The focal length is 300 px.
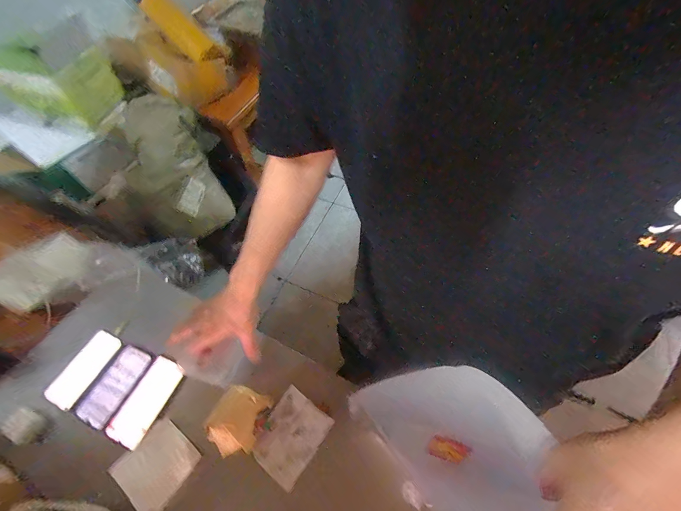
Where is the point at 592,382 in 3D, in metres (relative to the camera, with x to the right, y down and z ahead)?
(0.244, 0.123, 0.296)

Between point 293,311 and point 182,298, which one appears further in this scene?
point 182,298

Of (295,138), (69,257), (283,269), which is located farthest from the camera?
(69,257)

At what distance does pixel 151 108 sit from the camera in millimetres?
895

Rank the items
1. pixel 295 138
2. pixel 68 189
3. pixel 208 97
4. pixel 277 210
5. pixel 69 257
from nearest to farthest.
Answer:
pixel 295 138, pixel 277 210, pixel 69 257, pixel 68 189, pixel 208 97

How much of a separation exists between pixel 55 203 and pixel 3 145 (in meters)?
0.185

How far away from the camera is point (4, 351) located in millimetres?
666

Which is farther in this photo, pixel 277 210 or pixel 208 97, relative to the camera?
pixel 208 97

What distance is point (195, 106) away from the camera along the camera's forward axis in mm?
1070

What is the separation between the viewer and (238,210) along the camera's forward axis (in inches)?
51.42

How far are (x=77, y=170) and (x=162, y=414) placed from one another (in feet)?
2.603

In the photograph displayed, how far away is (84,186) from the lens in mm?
968

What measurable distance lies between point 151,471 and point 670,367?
73.1 centimetres

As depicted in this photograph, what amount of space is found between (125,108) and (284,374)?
39.56 inches

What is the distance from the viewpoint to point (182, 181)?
1.072m

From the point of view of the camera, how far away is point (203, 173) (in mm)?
1146

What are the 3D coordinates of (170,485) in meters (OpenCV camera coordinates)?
(-0.300, 0.405, 0.533)

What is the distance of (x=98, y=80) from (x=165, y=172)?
33.6cm

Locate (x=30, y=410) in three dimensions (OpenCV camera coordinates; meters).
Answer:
(-0.625, 0.312, 0.608)

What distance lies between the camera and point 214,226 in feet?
4.023

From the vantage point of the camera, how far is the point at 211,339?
517mm

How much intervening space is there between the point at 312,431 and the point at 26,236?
103.2 centimetres

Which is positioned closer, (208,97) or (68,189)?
(68,189)
